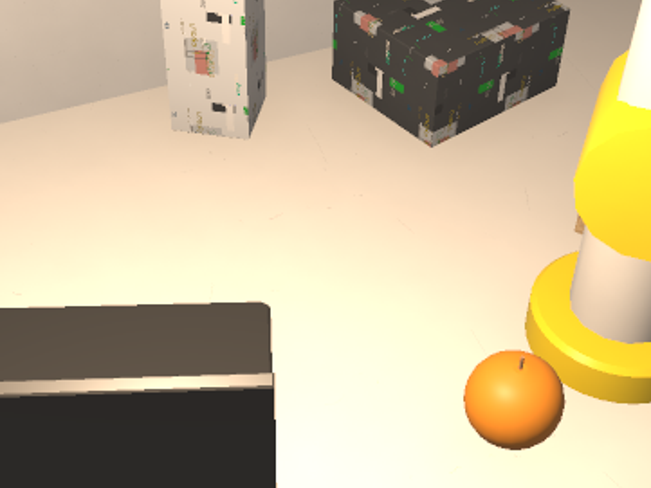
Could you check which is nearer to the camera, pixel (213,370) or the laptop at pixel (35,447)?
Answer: The laptop at pixel (35,447).
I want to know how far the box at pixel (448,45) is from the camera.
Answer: 94 cm.
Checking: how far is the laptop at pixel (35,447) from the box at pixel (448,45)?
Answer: 55 cm.
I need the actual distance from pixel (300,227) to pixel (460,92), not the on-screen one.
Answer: 19 cm.
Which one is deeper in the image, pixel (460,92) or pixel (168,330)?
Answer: Pixel (460,92).
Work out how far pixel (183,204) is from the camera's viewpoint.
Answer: 91 cm.
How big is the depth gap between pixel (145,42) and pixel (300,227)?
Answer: 24 cm.
